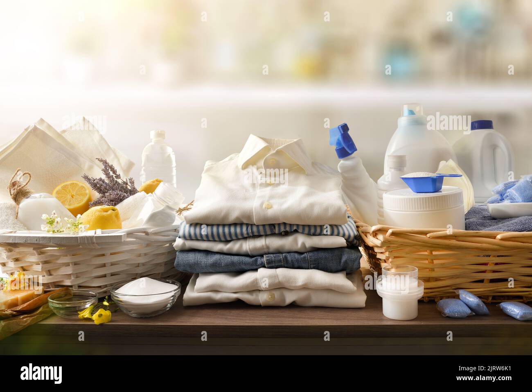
Question: What's the camera-distance offset of the white cloth napkin at column 97, row 145 beyond the plastic container with white lid at column 425, row 209 (meters)? Roughly is fine.
Answer: 0.3 m

Question: How far would I have to move to get from the small glass bowl at column 145, row 300 to the white plastic cap at column 423, row 200 in a straight line (meters)? Roughly is fine.
Answer: 0.4 m

Question: From where this photo was taken, how far away is the small glass bowl at column 145, row 300 (meters)? Roughly is fine.
Answer: 0.9 m

Question: What's the range from the camera to the spot at column 463, row 94 (meters)? Roughly is fine.
Answer: 1.4 m

